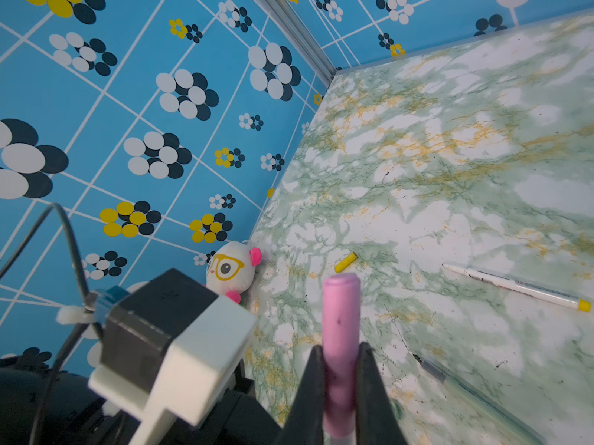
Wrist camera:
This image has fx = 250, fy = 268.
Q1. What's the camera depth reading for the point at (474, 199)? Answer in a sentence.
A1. That's 0.289 meters.

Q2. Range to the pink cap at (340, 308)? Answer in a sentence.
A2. It's about 0.078 meters away.

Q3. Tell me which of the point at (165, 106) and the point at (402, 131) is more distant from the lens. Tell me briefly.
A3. Looks like the point at (165, 106).

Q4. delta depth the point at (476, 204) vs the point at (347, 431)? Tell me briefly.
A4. Close to 0.224 meters.

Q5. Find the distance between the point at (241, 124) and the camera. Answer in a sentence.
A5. It's 0.638 meters away.

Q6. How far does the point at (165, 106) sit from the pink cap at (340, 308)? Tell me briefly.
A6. ~0.604 meters

